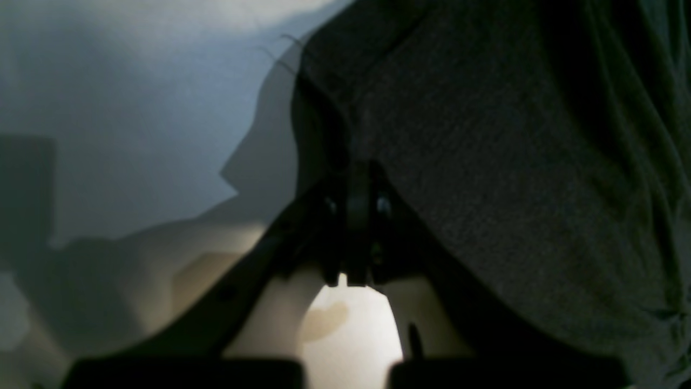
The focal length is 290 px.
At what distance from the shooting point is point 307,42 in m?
0.110

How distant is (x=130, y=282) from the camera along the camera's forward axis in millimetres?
96

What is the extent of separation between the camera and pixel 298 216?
8.4 cm

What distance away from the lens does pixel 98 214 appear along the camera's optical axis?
0.299ft

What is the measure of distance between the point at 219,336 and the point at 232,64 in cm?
8.9

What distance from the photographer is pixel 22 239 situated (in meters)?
0.085

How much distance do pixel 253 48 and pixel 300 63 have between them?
17 mm

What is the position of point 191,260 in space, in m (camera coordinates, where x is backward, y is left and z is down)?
(-0.101, 0.055, 0.022)

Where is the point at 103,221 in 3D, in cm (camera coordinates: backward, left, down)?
(-9.2, 7.8, 0.8)

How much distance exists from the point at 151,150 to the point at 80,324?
5.9 cm

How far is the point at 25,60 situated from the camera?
8.0cm

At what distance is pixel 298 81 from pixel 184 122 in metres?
0.042

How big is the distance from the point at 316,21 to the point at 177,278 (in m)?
0.105

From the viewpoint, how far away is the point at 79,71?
0.278 ft

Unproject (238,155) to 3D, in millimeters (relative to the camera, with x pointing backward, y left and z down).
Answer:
(-104, 40, -15)

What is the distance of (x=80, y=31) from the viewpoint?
8.4cm

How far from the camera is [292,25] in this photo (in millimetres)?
108
